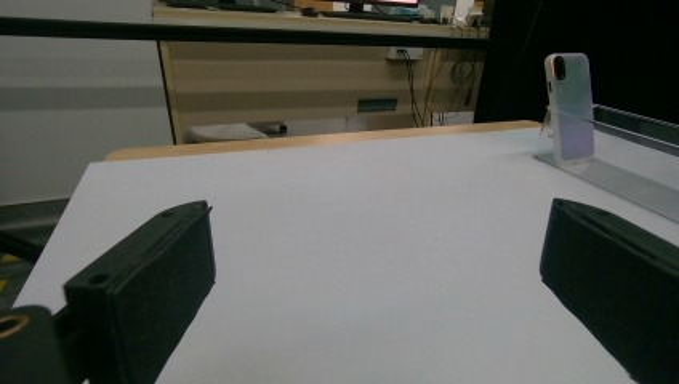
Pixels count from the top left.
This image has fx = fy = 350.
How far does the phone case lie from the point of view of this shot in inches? 18.3
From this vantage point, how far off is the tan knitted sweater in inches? no tan knitted sweater in this image
